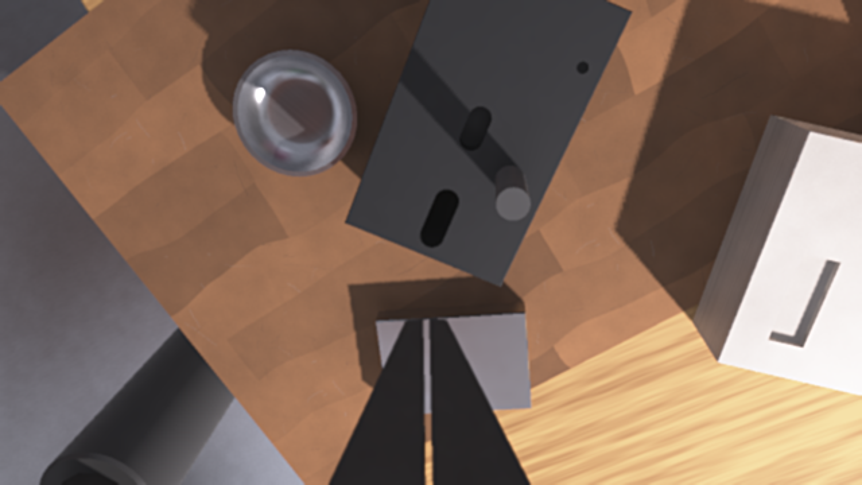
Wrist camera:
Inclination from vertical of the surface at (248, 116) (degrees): 39 deg
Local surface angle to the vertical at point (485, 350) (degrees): 90 deg
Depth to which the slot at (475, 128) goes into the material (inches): 0.5 in
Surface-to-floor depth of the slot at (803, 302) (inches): 0.2 in
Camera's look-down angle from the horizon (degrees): 71 deg
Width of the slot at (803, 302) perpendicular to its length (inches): 0.8 in
